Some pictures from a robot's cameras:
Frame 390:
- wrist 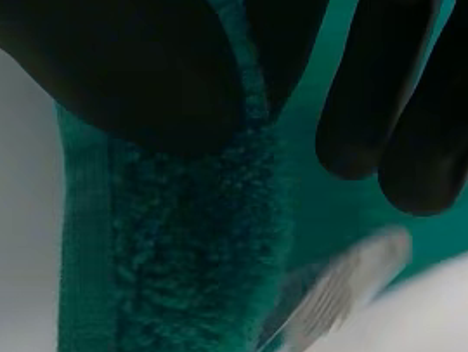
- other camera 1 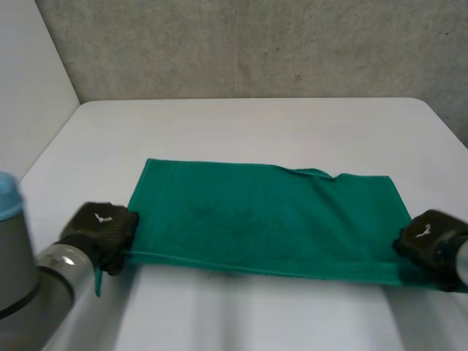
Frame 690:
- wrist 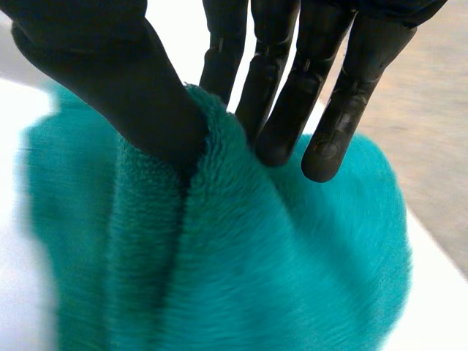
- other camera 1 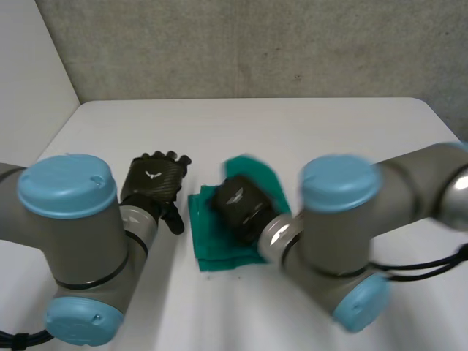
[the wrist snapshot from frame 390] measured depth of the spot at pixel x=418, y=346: 0.286 m
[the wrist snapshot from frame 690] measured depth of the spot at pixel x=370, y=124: 0.694 m
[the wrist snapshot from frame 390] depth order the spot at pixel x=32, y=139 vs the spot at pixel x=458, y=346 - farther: the spot at pixel x=458, y=346
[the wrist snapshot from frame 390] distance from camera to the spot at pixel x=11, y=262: 0.235 m
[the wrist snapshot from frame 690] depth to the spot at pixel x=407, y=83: 0.643 m
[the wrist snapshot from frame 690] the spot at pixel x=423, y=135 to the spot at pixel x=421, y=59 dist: 0.171 m
